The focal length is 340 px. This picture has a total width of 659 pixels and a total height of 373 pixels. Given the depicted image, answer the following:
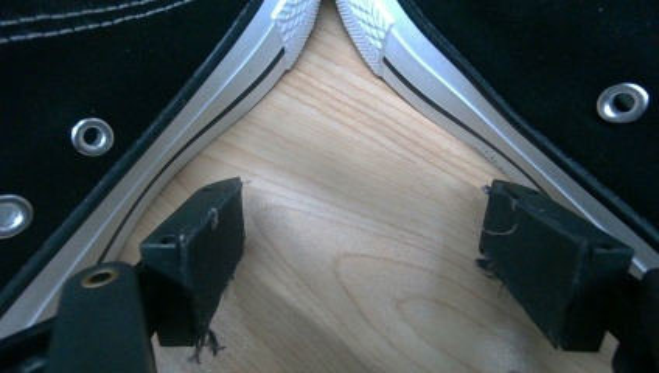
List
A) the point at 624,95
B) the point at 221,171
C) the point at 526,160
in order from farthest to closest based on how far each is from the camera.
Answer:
the point at 221,171 > the point at 526,160 > the point at 624,95

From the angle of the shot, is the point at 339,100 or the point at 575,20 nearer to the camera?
the point at 575,20

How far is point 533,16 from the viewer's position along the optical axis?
8.1 centimetres

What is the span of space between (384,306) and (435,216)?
0.034m

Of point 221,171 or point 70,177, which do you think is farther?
point 221,171

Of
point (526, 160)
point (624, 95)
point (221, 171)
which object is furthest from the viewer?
point (221, 171)

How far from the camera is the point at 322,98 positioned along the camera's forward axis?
133 mm

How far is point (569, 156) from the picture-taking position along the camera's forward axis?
3.21 inches

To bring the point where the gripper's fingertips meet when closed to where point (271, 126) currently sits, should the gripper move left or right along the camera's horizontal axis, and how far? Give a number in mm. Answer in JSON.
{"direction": "left", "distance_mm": 30}

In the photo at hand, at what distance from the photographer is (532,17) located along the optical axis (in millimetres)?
81

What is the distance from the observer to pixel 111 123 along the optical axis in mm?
78

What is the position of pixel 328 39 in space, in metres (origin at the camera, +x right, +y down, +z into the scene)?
(0.000, -0.065, 0.150)

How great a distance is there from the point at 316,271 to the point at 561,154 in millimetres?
72

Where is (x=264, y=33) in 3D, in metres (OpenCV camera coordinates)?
(-0.021, -0.051, 0.112)

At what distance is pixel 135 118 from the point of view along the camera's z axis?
0.083 meters

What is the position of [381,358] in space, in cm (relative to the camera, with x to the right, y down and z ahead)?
(1.4, 4.6, 9.0)

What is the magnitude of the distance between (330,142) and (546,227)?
75mm

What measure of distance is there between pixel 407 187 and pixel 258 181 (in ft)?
0.167

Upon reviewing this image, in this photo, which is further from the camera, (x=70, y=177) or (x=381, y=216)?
(x=381, y=216)

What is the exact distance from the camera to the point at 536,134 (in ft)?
0.285

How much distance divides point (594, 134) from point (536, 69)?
21mm

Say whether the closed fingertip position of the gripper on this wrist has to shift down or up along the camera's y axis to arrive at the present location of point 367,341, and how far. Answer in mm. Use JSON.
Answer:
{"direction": "down", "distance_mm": 36}

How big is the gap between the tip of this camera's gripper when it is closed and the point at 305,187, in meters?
0.018

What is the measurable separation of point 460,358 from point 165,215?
9.8cm

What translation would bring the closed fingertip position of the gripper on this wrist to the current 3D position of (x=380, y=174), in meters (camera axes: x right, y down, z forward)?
(0.009, -0.010, 0.004)

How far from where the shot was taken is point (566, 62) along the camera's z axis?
0.254ft

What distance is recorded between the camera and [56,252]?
2.88 inches
